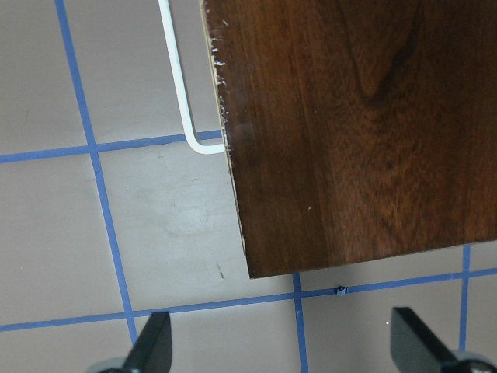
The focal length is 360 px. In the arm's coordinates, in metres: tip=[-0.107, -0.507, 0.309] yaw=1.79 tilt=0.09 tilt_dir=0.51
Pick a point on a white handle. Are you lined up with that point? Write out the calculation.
White handle: at (204, 149)
Going straight down, the gripper lands at: (264, 238)
Gap right in the image ≈ -0.047 m
Gap up in the image ≈ 0.061 m
Image right, in the arm's axes = (cos(yaw), sin(yaw)) = (cos(1.79), sin(1.79)) = (-0.217, 0.976)
Image up, in the arm's axes = (-sin(yaw), cos(yaw)) = (-0.976, -0.217)
Move = gap right · image right + gap up · image up = -0.047 · (-0.217, 0.976) + 0.061 · (-0.976, -0.217) = (-0.049, -0.059) m
Goal = tip + move = (-0.107, -0.507) + (-0.049, -0.059) = (-0.156, -0.566) m
Distance to move = √((-0.049)² + (-0.059)²) = 0.077 m
Lined up (within 0.02 m)? 0.077 ≥ 0.02, so no
